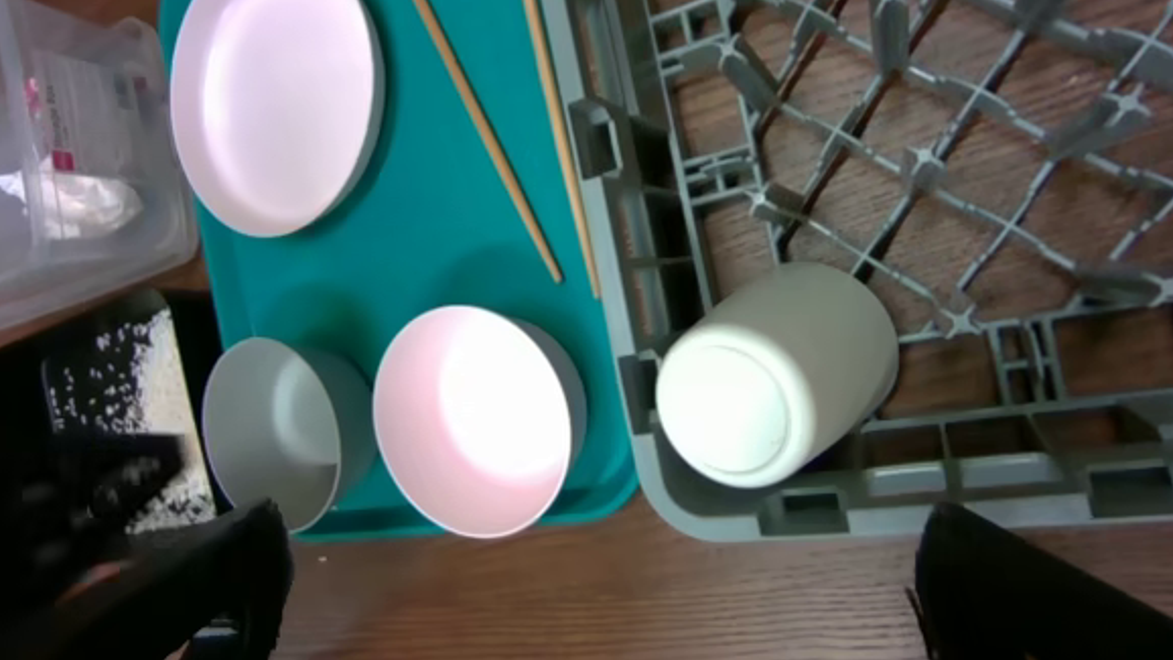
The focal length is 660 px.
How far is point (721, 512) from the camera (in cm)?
22.8
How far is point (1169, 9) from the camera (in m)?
0.24
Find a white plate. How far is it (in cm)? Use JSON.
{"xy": [274, 84], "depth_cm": 43.4}
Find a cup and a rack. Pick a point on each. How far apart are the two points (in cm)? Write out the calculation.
Cup: at (782, 372), depth ≈ 20.2 cm
Rack: at (973, 480), depth ≈ 21.5 cm
Difference in the image plane ≈ 7.7 cm
Depth difference = 21.5 − 20.2 = 1.3 cm
Straight-line distance = √(difference in the image plane² + depth difference²) = √(7.7² + 1.3²) = 7.8 cm
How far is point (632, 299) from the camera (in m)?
0.24
